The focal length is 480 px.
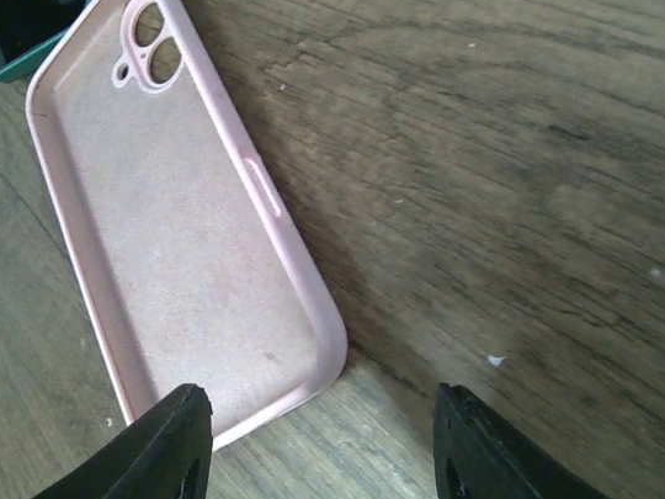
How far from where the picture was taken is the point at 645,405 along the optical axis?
3.71 inches

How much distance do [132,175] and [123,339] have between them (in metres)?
0.05

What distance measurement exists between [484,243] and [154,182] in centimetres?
10.4

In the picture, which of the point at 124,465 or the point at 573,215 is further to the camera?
the point at 573,215

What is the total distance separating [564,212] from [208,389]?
4.07 inches

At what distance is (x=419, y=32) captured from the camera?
0.391 ft

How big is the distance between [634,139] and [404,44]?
2.24 inches

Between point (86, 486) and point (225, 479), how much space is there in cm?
9.0

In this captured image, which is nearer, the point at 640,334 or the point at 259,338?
the point at 640,334

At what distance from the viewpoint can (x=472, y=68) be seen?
0.370 ft

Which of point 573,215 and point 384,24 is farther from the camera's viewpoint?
point 384,24

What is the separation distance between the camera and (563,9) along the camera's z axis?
10.5cm

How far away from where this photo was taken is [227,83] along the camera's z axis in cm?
14.7

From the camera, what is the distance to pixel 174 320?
14.5 cm

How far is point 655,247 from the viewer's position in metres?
0.10

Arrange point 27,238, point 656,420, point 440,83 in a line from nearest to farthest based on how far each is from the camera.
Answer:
point 656,420
point 440,83
point 27,238

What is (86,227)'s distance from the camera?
0.17 m

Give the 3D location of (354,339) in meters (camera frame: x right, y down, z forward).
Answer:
(0.005, 0.023, 0.123)

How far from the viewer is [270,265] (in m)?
0.13

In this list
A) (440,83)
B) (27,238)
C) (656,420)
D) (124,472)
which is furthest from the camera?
(27,238)

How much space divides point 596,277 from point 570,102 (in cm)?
3.7

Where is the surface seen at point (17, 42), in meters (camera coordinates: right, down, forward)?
(-0.127, -0.083, 0.185)

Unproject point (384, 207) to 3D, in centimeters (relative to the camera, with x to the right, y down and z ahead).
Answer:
(1.3, -1.1, 12.1)
